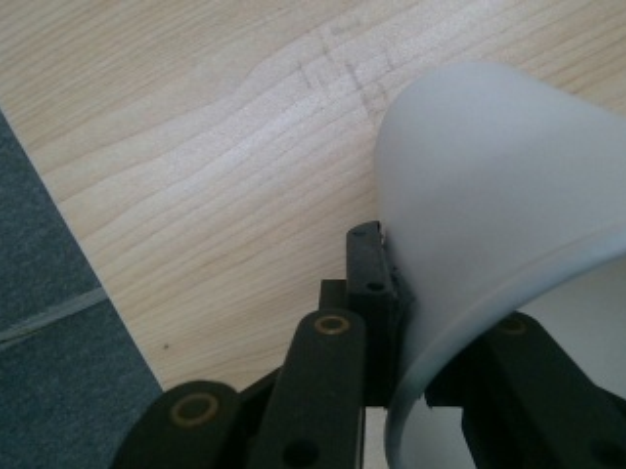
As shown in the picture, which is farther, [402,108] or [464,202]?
[402,108]

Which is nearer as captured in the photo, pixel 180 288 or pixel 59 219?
pixel 180 288

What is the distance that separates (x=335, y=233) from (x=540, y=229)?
0.133m

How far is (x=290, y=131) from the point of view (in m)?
0.188

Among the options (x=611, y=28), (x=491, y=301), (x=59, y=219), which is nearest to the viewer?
(x=491, y=301)

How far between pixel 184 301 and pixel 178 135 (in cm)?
7.7

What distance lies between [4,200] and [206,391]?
40.11 inches

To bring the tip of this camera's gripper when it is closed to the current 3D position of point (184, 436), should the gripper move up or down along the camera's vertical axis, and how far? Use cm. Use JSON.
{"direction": "down", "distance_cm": 1.8}

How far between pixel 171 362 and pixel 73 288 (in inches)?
31.78

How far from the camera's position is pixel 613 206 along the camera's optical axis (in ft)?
0.190

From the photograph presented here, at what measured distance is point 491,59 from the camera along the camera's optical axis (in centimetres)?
17.3

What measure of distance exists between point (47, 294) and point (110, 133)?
2.826 ft

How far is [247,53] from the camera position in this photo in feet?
0.605

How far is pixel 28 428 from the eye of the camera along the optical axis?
990 mm

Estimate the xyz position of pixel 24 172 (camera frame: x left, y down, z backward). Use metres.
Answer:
(0.561, -0.120, -0.874)

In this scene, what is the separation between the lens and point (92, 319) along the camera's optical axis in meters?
0.911

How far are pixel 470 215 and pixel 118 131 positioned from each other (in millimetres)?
171

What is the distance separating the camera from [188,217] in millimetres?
199

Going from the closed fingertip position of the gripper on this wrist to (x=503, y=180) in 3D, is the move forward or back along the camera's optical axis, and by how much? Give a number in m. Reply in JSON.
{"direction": "back", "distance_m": 0.036}

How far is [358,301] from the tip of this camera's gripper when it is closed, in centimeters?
3.5

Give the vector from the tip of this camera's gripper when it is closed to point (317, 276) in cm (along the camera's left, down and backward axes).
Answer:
(1.7, 1.2, -8.5)

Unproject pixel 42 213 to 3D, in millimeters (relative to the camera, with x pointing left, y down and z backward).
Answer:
(533, -41, -883)

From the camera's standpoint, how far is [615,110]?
0.558ft

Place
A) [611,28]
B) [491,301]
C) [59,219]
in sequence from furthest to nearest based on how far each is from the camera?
1. [59,219]
2. [611,28]
3. [491,301]

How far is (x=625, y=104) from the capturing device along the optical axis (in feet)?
0.555

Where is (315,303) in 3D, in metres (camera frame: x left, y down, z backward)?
(-0.002, 0.033, -0.200)

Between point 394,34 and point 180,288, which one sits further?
point 180,288
